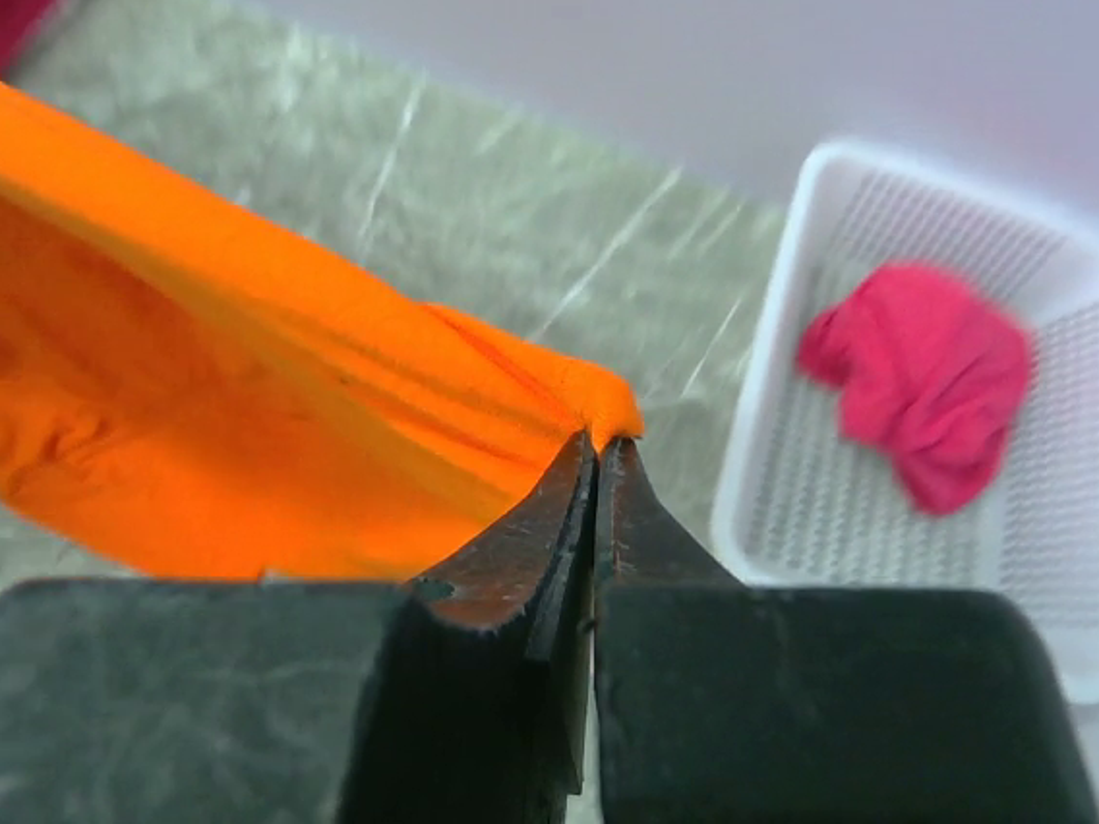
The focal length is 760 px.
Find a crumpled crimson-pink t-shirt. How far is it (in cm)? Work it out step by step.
Location: (923, 380)
Edge pixels: (848, 296), (1004, 452)
Apparent span = sqrt((1004 - 848)^2 + (452 - 296)^2) = 221 px
True span ≈ 16.1 cm
Distance = focal length * true span / apparent span = 760 * 16.1 / 221 = 55.4 cm
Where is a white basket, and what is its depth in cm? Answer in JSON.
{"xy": [1088, 515], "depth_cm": 50.0}
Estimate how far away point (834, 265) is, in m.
0.637
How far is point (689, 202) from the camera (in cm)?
66.3
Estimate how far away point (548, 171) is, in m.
0.654
